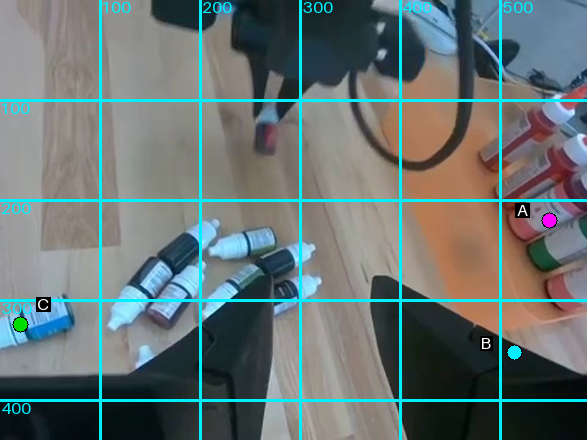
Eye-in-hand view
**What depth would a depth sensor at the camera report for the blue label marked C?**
Approximately 0.201 meters.

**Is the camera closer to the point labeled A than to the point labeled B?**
no

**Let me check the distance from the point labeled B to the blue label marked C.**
Around 0.227 meters.

